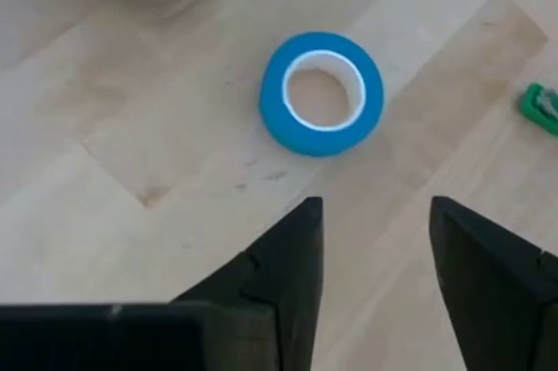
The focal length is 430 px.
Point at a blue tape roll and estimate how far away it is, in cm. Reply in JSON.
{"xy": [324, 51], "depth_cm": 22.0}
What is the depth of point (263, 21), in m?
0.240
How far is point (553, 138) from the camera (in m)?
0.274
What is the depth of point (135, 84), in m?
0.218
